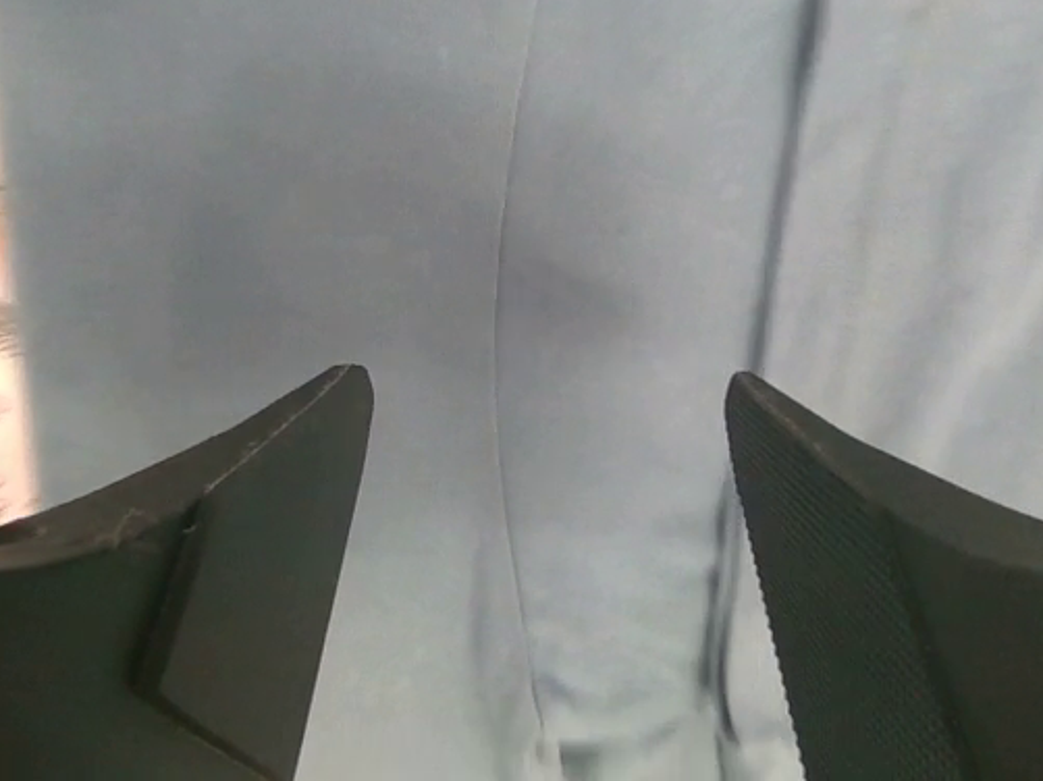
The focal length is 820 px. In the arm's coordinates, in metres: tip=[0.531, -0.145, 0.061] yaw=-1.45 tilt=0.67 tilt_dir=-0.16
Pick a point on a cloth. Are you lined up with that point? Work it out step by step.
Cloth: at (562, 104)
Spot straight below the gripper: (505, 327)
Offset right in the image ≈ 0.013 m
Offset up in the image ≈ 0.051 m
Image right, in the arm's axes = (cos(yaw), sin(yaw)) = (cos(-1.45), sin(-1.45)) = (0.121, -0.993)
Image up, in the arm's axes = (-sin(yaw), cos(yaw)) = (0.993, 0.121)
Move = offset right × image right + offset up × image up = 0.013 × (0.121, -0.993) + 0.051 × (0.993, 0.121) = (0.052, -0.007) m
New position = tip + move = (0.531, -0.145) + (0.052, -0.007) = (0.583, -0.152) m
Distance to move = √(0.052² + (-0.007)²) = 0.052 m
Lined up (within 0.02 m)? 0.052 ≥ 0.02, so no
